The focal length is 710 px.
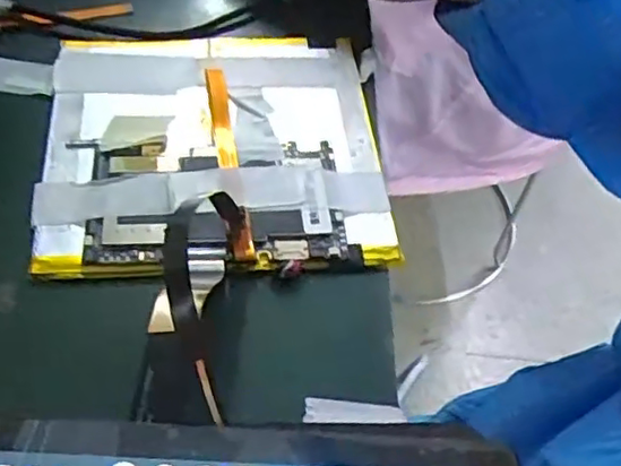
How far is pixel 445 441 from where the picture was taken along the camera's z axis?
193mm

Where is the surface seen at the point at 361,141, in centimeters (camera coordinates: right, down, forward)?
(2.0, -3.6, 28.5)

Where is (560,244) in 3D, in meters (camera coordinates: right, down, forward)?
(0.424, 0.020, 1.226)

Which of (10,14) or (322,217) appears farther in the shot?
(10,14)

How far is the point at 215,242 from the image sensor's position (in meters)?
0.246

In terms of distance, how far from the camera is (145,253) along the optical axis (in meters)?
0.242

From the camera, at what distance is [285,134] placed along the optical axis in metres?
0.284

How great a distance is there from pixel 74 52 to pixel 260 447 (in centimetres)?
20.1

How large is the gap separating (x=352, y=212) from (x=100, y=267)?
93mm

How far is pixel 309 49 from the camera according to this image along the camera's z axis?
1.038 feet

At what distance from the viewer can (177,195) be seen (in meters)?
0.254

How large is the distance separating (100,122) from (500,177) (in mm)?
728

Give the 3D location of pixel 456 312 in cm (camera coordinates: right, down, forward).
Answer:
(23.5, 12.9, 115.6)

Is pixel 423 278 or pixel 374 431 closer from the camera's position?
pixel 374 431

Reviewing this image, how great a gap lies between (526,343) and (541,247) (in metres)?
0.190

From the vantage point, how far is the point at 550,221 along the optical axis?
1.220m

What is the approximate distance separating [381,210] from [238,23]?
125 mm

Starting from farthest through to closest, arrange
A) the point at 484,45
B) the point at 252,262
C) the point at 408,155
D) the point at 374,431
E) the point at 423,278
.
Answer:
the point at 423,278
the point at 408,155
the point at 484,45
the point at 252,262
the point at 374,431

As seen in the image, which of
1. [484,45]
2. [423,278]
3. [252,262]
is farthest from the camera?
[423,278]

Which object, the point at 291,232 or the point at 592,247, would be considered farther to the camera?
the point at 592,247

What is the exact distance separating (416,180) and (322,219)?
1.982 feet

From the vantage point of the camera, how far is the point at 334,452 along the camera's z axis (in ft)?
0.607

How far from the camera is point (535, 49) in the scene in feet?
1.081
